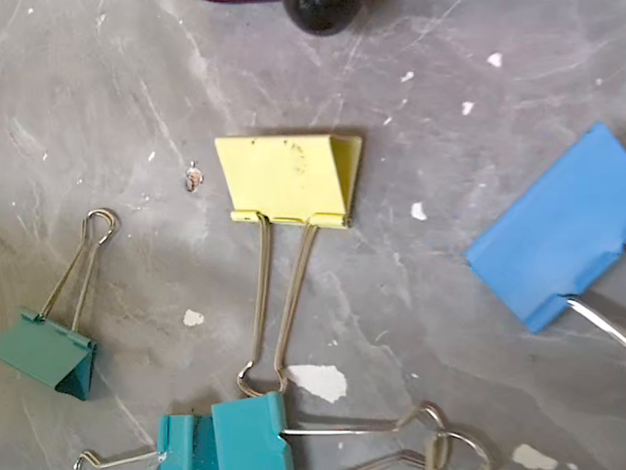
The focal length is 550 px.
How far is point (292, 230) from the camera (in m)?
0.222
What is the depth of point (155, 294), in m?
0.248
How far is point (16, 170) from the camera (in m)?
0.303
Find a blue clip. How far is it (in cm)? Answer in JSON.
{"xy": [594, 207], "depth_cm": 16.2}
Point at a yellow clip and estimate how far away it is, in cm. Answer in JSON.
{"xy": [287, 174], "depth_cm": 20.6}
